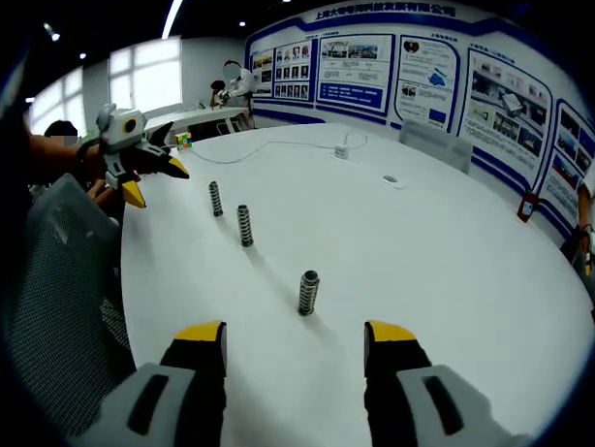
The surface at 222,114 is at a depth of 190.8 centimetres.
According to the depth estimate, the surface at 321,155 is 58.8 centimetres from the camera.
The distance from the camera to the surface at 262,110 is 380.6 centimetres.
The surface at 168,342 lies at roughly 14.7 centimetres from the camera.
